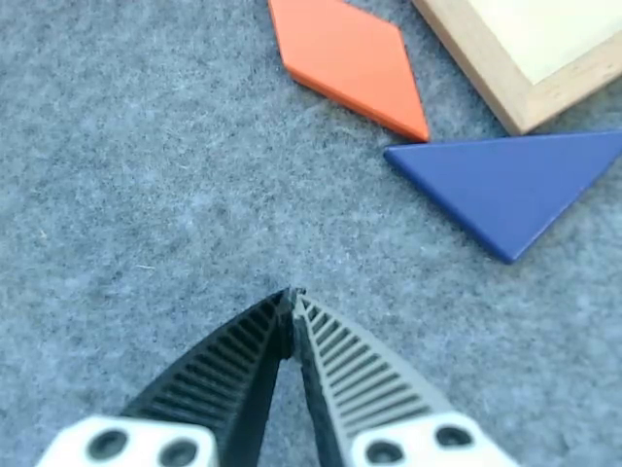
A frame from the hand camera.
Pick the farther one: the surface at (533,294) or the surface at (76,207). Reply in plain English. Of the surface at (533,294) and the surface at (76,207), the more remote from the camera is the surface at (76,207).
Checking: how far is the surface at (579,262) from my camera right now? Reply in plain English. The distance between the lens and the surface at (579,262) is 124 mm.
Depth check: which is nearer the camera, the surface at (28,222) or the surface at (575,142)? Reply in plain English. Of the surface at (28,222) and the surface at (575,142), the lower depth value goes to the surface at (575,142).
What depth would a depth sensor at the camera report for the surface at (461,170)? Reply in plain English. Relative to the camera, the surface at (461,170) sits at a depth of 123 mm.
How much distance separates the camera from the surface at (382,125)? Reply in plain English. The depth of the surface at (382,125) is 135 mm.
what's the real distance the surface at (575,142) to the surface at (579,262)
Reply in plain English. distance from the surface at (575,142) to the surface at (579,262) is roughly 33 mm
